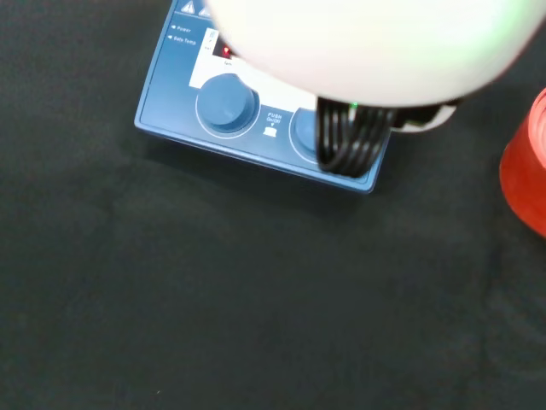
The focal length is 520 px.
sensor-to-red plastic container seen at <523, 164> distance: 0.303 meters
